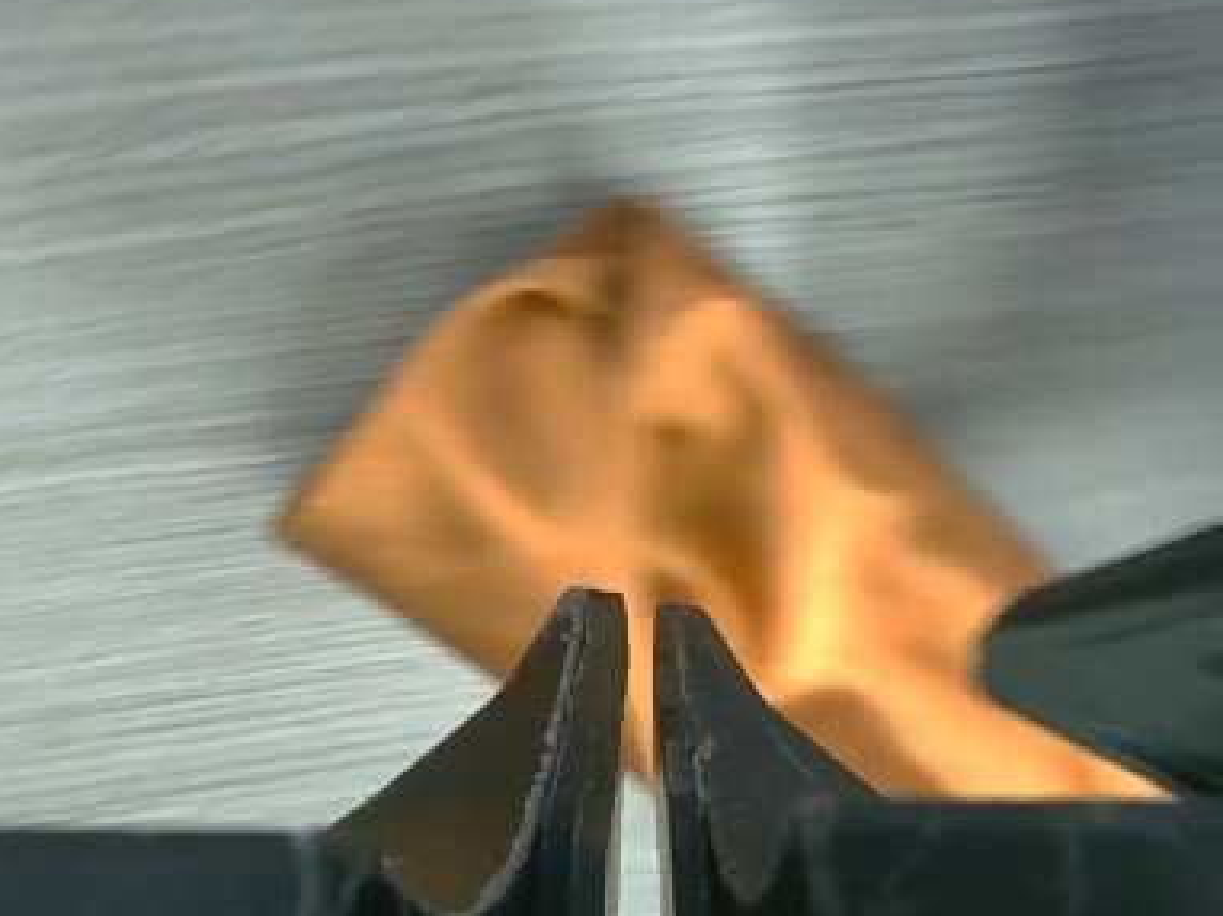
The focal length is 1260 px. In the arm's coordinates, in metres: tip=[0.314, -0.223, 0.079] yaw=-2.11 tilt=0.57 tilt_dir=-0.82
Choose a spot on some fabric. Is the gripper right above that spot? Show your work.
Fabric: pixel (613, 417)
Where the gripper would land: (575, 468)
Gap right in the image ≈ 0.007 m
Gap up in the image ≈ 0.009 m
Image right, in the arm's axes = (cos(yaw), sin(yaw)) = (cos(-2.11), sin(-2.11)) = (-0.513, -0.858)
Image up, in the arm's axes = (-sin(yaw), cos(yaw)) = (0.858, -0.513)
Move = gap right · image right + gap up · image up = 0.007 · (-0.513, -0.858) + 0.009 · (0.858, -0.513) = (0.004, -0.011) m
Target = tip + move = (0.314, -0.223) + (0.004, -0.011) = (0.318, -0.234) m
Distance to move = √(0.004² + (-0.011)²) = 0.012 m
Lined up (within 0.02 m)? 0.012 < 0.02, so yes
